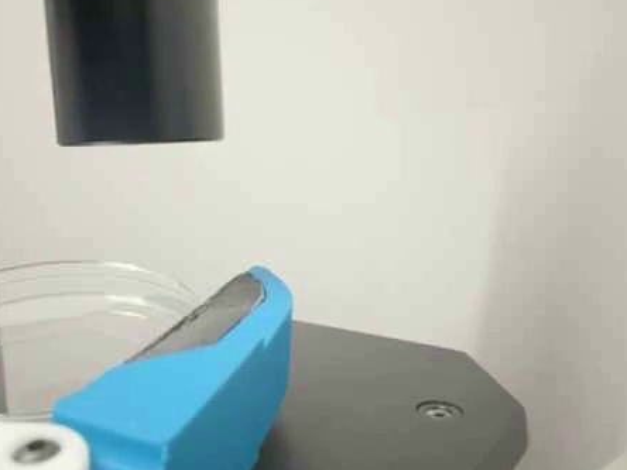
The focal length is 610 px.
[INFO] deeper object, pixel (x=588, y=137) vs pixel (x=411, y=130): Pixel (x=411, y=130)
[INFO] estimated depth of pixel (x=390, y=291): 37.9 centimetres
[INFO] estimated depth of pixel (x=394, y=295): 37.8 centimetres
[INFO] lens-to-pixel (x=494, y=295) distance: 34.5 centimetres
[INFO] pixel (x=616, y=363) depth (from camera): 31.0 centimetres
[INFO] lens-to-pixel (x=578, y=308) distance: 32.0 centimetres
